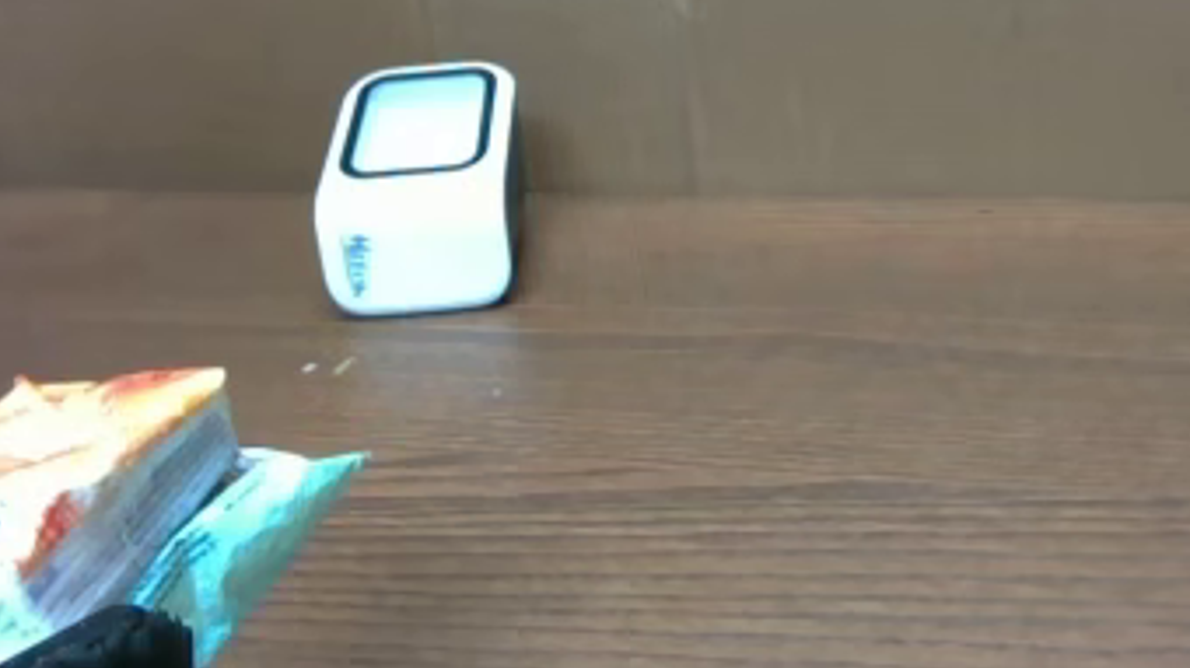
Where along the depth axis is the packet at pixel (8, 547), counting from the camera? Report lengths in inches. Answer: 7.7 inches.
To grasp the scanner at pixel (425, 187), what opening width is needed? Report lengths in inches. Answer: 3.7 inches.
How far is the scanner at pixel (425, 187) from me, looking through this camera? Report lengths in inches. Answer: 21.0 inches.
